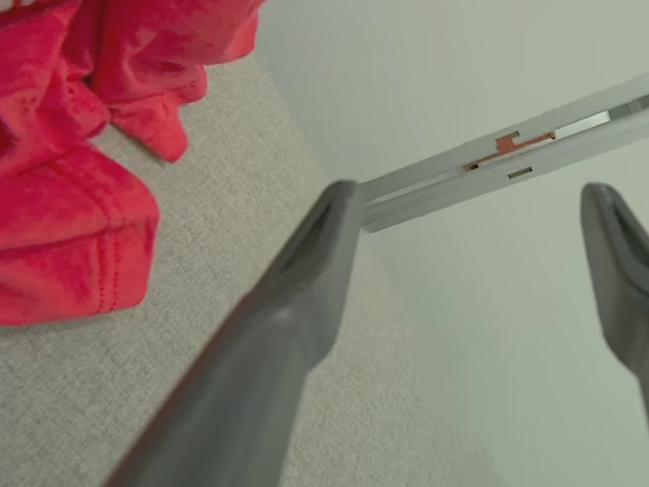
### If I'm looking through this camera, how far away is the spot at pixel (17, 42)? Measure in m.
0.190 m

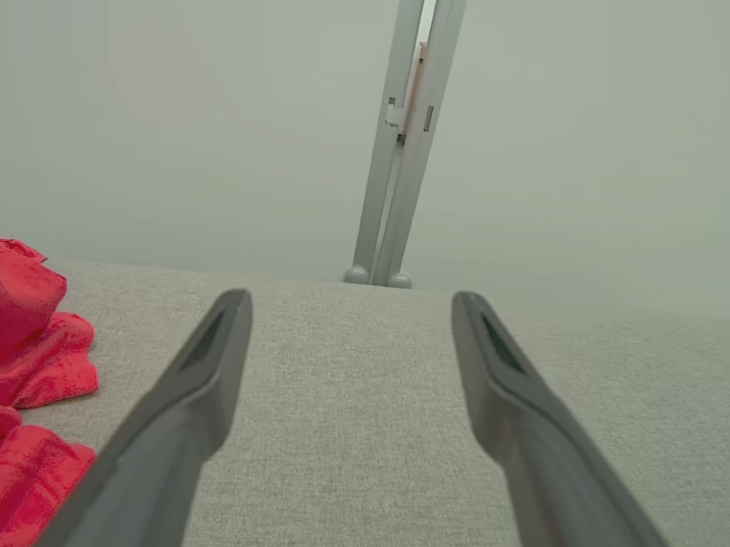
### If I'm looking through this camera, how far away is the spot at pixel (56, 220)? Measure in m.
0.706 m

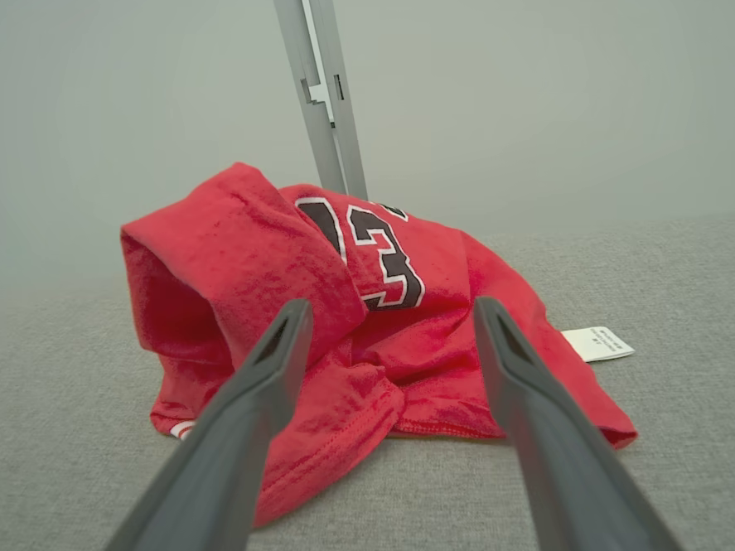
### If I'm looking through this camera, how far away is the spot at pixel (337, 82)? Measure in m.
0.620 m

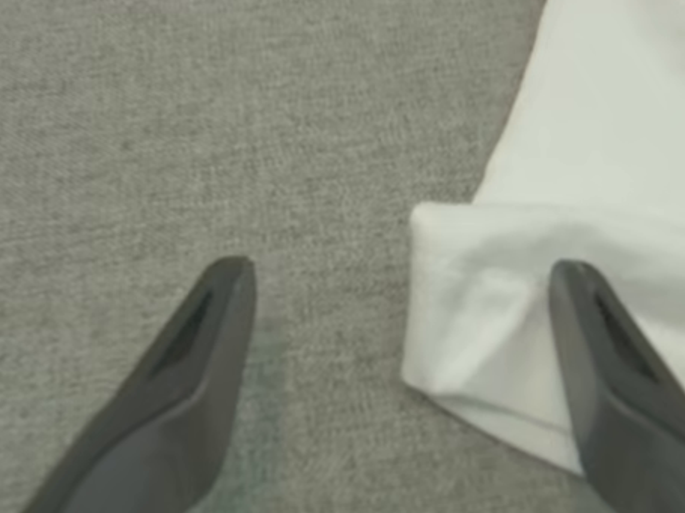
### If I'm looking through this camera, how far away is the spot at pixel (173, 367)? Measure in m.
0.083 m

